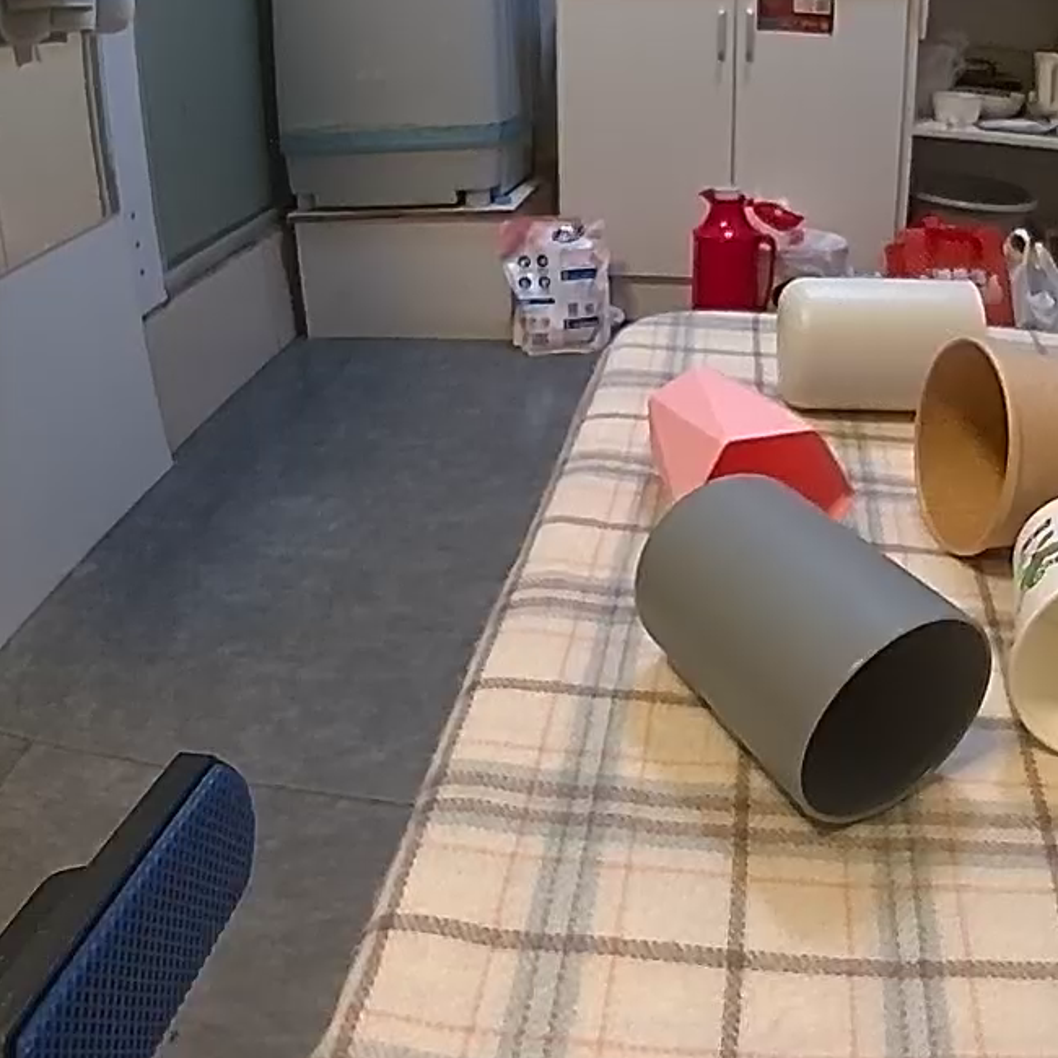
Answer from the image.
1. Scanning the photo from the right edge inward, does the grey cup at pixel (821, 648) show up later than the brown paper cup at pixel (1019, 428)?
Yes.
2. Counting pixel columns from the left edge, does the grey cup at pixel (821, 648) come after the middle column?
Yes.
